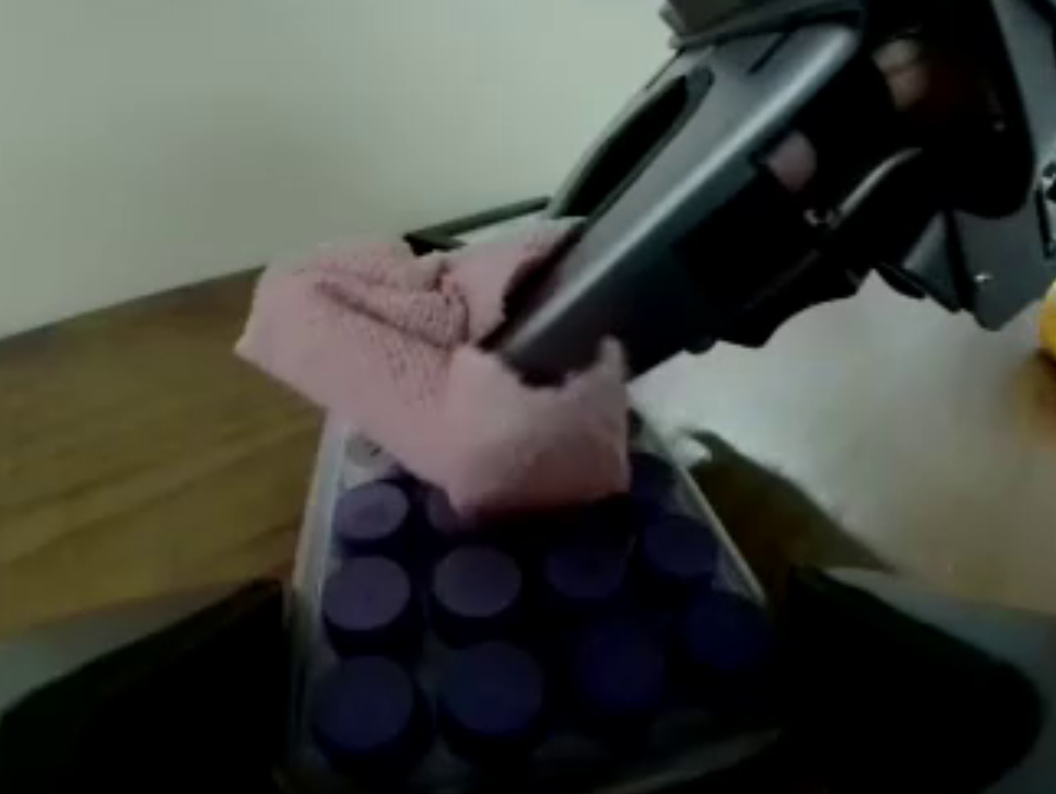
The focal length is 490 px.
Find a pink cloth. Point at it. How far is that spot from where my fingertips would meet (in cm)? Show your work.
Where the fingertips would meet: pixel (571, 569), depth: about 11.0 cm
Pink cloth: pixel (372, 326), depth: about 10.1 cm
Forward = object depth - fingertip depth = 10.1 - 11.0 = -0.9 cm
Right of the fingertips: about -4.3 cm
Down from the fingertips: about -5.7 cm
Straight-line distance = sqrt(forward^2 + right^2 + down^2) = sqrt((-0.9)^2 + (-4.3)^2 + (-5.7)^2) = 7.2 cm
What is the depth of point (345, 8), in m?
0.258
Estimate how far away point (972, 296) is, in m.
0.100
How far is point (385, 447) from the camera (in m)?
0.116
